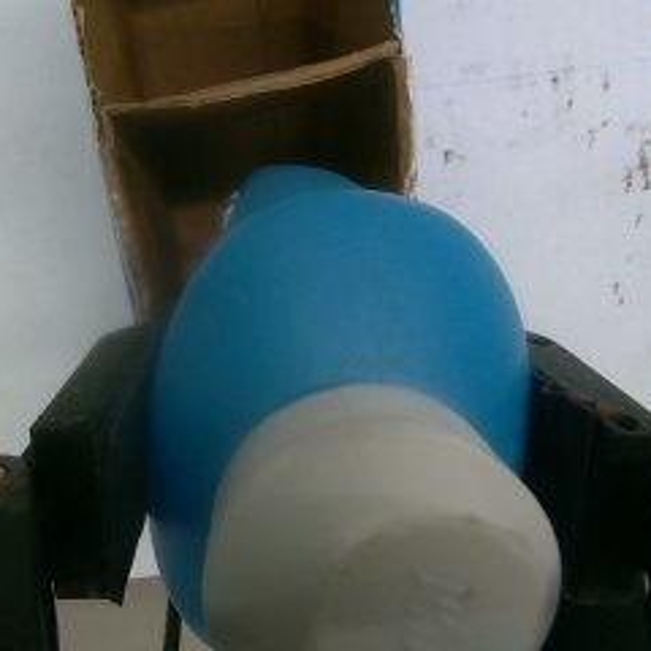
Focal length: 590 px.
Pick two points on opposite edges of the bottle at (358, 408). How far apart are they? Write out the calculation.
Real span ≈ 5.6 cm
Edges: (153, 408), (527, 408)
Span in the image = 527 − 153 = 374 px
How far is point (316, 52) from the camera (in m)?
0.34
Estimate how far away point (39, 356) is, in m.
0.39
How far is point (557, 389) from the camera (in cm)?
8.6
